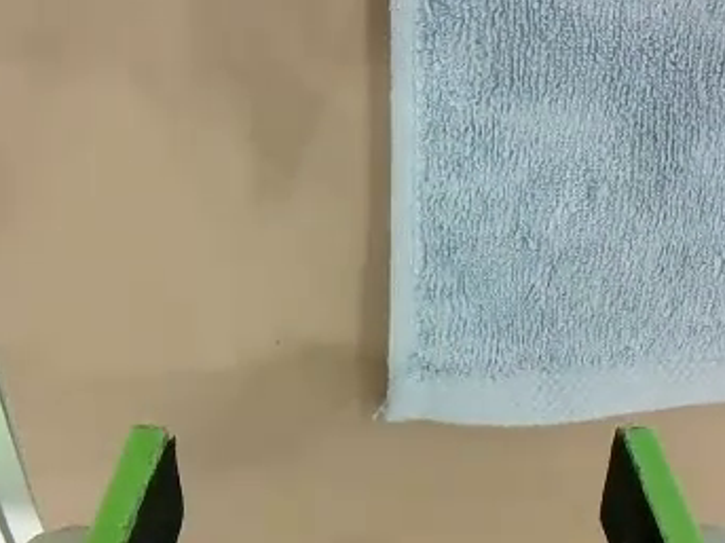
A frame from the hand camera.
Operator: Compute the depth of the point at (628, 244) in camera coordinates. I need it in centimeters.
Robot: It's about 19.4cm away.
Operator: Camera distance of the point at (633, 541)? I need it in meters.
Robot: 0.114m or so.
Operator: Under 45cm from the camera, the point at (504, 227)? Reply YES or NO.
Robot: YES
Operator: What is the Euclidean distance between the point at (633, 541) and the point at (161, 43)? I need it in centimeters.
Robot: 14.4cm
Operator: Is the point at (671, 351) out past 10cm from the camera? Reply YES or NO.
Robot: YES
